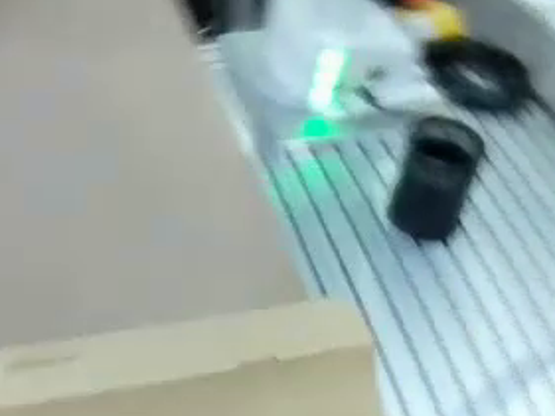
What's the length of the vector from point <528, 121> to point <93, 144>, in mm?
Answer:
593 mm
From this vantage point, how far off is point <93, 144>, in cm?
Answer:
56.4 cm
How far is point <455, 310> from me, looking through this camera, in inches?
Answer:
26.3 in
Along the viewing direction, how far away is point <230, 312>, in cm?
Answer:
46.5 cm
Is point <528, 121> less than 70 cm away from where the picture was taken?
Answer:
no
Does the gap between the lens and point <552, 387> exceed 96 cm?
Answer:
no
